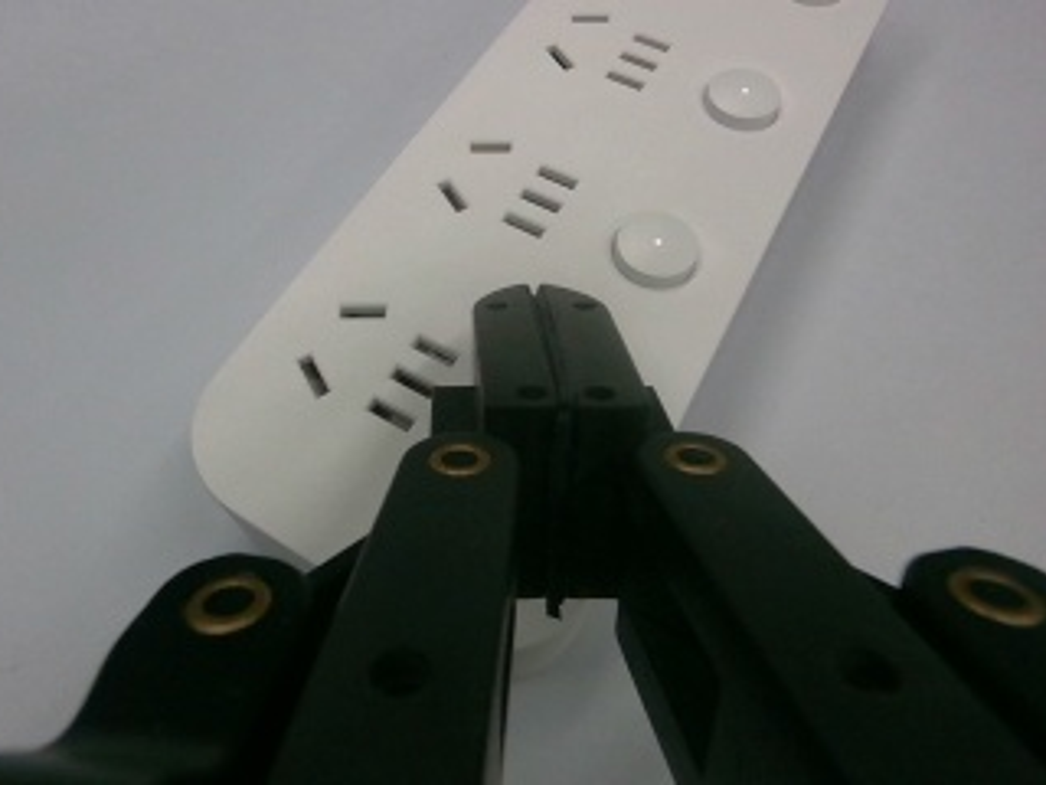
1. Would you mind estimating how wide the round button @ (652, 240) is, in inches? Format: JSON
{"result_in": 0.6}
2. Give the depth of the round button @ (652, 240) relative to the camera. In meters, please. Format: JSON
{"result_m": 0.125}
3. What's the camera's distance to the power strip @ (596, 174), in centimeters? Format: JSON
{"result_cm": 13.4}
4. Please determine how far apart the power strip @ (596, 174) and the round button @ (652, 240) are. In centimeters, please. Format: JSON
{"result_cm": 1.9}
